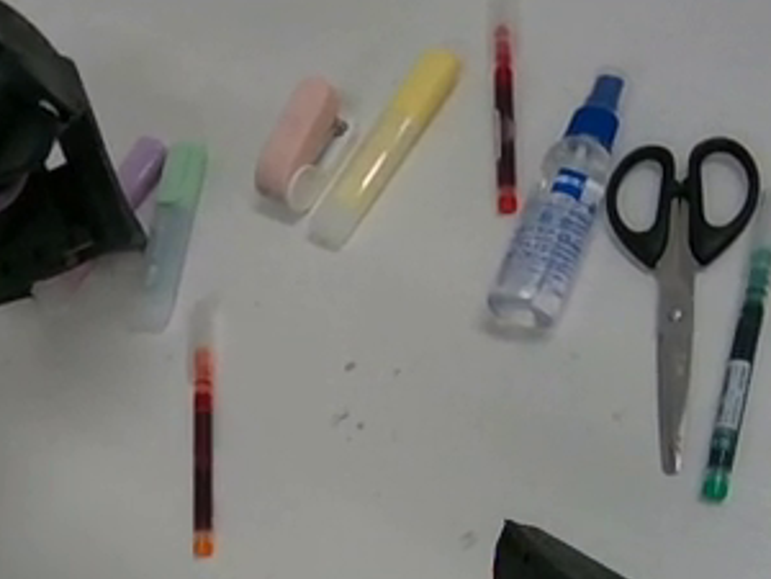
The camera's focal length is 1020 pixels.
Actual length of the blue-capped bottle at (533, 284), please. Measure in cm. Answer in JSON. -> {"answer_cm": 13.1}
To grasp the blue-capped bottle at (533, 284), what opening width is needed, in cm? Answer in JSON. -> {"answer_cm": 2.9}
For my depth test, please say which of the red pen at (505, 27) and the blue-capped bottle at (533, 284) is the farther object. Answer in JSON. -> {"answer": "red pen"}
Work out how far the scissors at (682, 240) is from the camera's viewpoint. Measure in cm. Answer in JSON. -> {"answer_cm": 44.8}
How far apart, point to point, are the red pen at (505, 27) and the scissors at (682, 240), in cm? Answer in JSON. -> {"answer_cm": 16.5}
